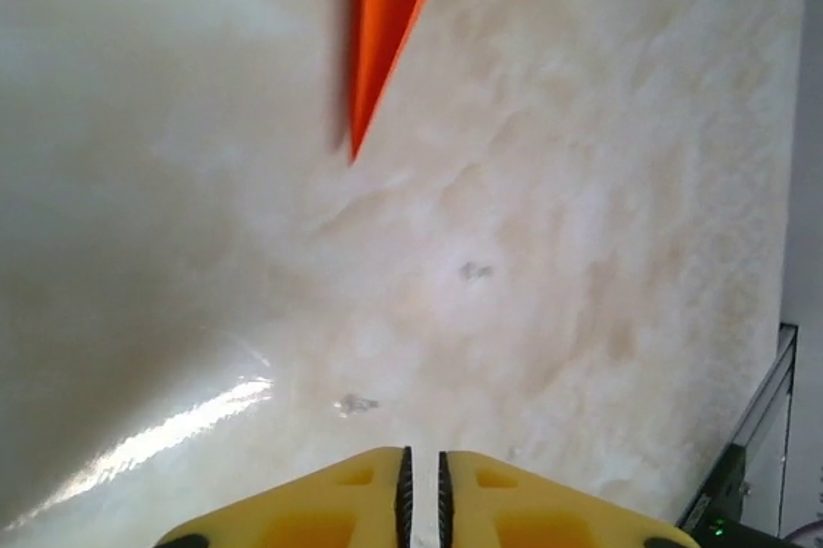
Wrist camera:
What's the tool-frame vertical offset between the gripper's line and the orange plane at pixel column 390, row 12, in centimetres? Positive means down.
-7

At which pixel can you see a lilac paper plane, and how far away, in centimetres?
Can't see any lilac paper plane

